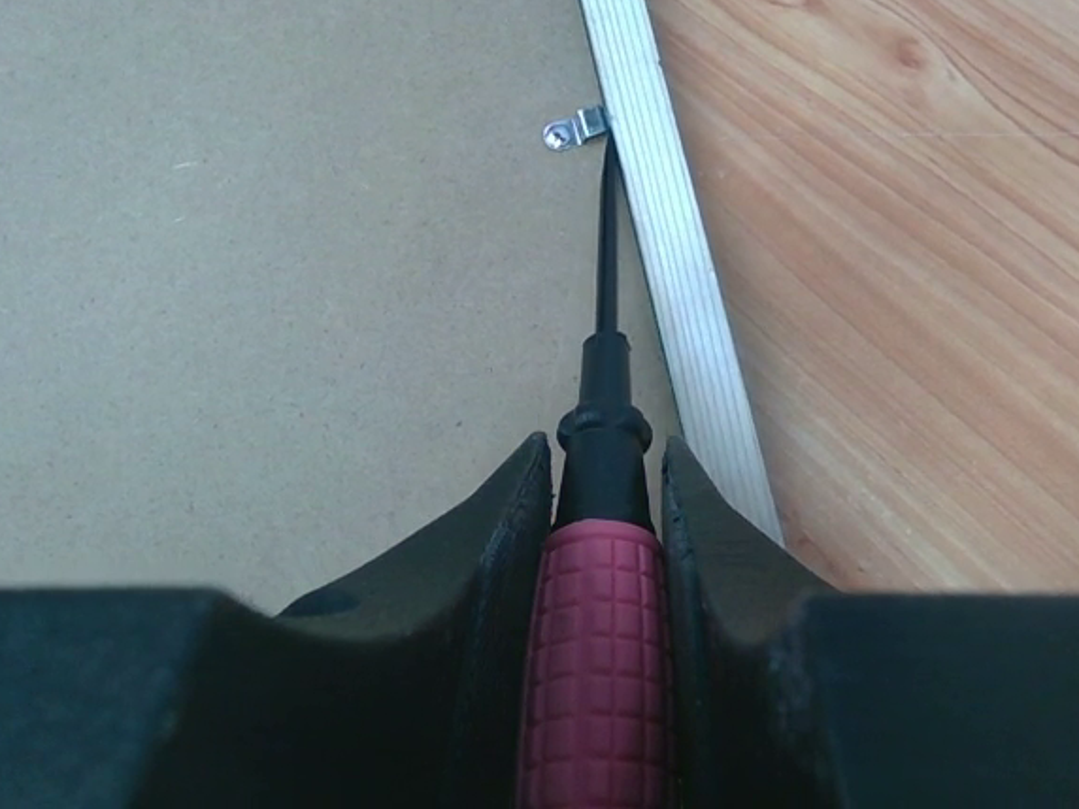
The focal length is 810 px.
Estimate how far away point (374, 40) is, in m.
0.21
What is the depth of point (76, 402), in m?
0.19
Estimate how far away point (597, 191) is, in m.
0.20
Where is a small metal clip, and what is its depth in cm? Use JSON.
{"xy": [566, 134], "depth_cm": 20.1}
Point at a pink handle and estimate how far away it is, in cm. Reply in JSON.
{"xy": [595, 743], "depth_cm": 9.9}
